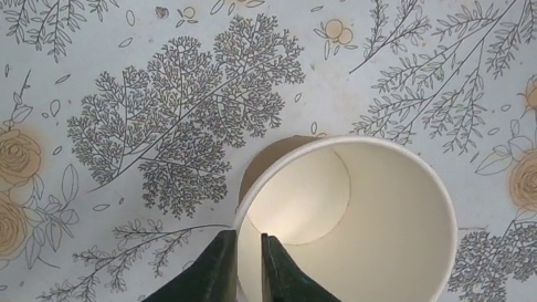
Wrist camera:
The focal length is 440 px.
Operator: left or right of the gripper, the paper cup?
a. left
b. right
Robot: b
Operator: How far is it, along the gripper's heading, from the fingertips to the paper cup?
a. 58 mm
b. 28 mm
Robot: a
